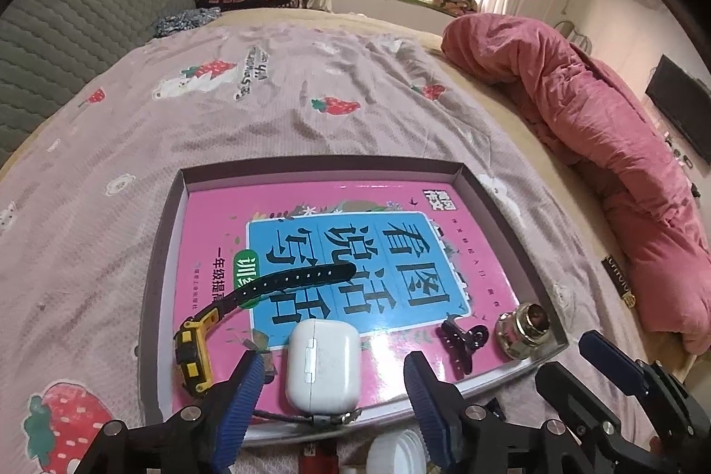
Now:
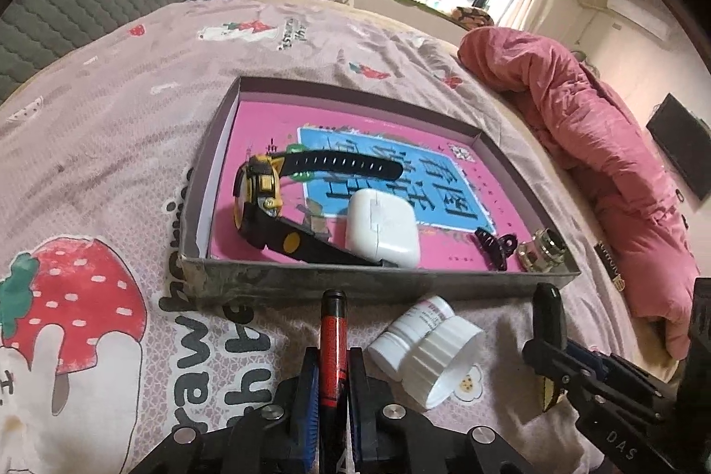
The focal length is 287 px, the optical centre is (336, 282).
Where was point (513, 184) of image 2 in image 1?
[498, 233]
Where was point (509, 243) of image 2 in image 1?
[480, 334]
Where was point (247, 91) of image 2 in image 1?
[194, 182]
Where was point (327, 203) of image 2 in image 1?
[273, 332]
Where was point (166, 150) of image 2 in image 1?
[123, 281]
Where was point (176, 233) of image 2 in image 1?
[146, 381]
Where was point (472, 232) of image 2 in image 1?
[439, 323]
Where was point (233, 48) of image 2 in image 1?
[187, 107]
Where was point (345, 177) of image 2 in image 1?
[293, 290]
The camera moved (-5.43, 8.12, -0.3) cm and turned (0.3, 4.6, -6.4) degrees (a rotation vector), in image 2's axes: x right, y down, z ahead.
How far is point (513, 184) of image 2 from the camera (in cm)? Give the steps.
Match in image 1: (498, 233)
Lens distortion: too large to triangulate
Depth ≈ 26.8 cm
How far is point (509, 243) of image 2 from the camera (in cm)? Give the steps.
Match in image 1: (480, 334)
Lens distortion: too large to triangulate
Depth ≈ 19.9 cm
